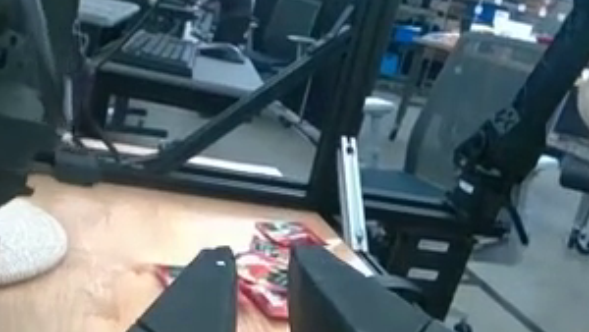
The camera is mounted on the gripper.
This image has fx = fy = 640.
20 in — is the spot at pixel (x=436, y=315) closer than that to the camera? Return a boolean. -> False
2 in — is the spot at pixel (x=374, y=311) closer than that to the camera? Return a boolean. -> False
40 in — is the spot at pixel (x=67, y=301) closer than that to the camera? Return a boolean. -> True
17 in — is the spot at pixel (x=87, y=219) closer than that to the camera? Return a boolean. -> False
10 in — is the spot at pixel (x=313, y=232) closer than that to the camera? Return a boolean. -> False
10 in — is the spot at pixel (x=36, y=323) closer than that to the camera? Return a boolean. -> False
